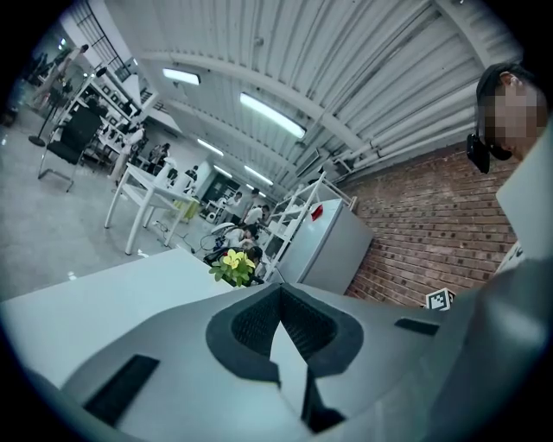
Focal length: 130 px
<question>From where this photo was taken, how far away is pixel <334, 172>?</question>
<answer>~8 ft</answer>
<question>Depth of pixel <191, 236> from the viewer?</question>
<answer>~8 ft</answer>
<question>Report the depth value at pixel <237, 169>.</question>
<answer>~15 ft</answer>
